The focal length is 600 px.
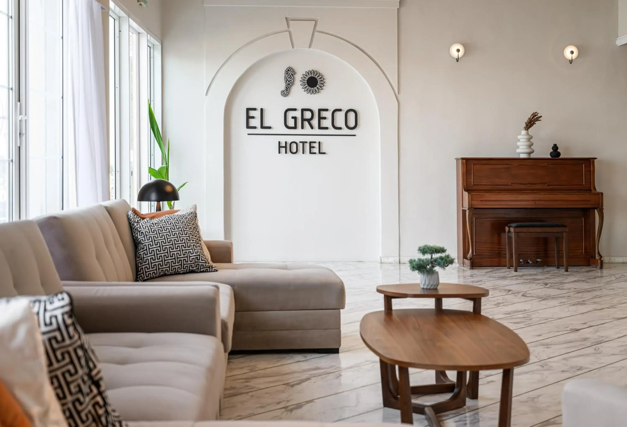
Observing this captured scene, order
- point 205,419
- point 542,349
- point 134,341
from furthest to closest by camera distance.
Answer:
point 542,349 > point 134,341 > point 205,419

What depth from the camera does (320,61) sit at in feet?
22.4

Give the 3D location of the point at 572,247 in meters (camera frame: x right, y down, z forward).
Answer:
(2.88, 0.38, 6.62)

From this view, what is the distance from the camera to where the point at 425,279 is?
278 centimetres

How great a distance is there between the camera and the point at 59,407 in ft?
3.36

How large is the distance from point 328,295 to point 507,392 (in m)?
1.36

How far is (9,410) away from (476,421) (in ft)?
6.15

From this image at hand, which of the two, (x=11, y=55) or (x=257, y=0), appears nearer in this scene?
(x=11, y=55)

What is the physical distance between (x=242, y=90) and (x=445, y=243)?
2.93 meters

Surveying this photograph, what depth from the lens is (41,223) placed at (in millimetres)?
2461

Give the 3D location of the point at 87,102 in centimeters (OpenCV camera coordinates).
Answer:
(-158, -77, 416)

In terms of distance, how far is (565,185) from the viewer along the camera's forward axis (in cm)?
645

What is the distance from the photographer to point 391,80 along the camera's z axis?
22.2 feet

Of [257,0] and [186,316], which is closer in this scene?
[186,316]

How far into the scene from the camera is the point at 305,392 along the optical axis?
2.70 metres

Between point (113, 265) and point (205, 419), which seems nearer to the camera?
point (205, 419)

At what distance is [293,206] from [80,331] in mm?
5719

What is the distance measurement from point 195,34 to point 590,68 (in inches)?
178

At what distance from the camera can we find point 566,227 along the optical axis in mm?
6195

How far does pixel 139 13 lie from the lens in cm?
569

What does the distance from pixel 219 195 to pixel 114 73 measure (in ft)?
6.11

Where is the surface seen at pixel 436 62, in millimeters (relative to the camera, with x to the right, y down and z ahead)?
(1406, -1728, 6801)

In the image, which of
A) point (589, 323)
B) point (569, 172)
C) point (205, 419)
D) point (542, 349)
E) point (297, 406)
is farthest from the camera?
point (569, 172)
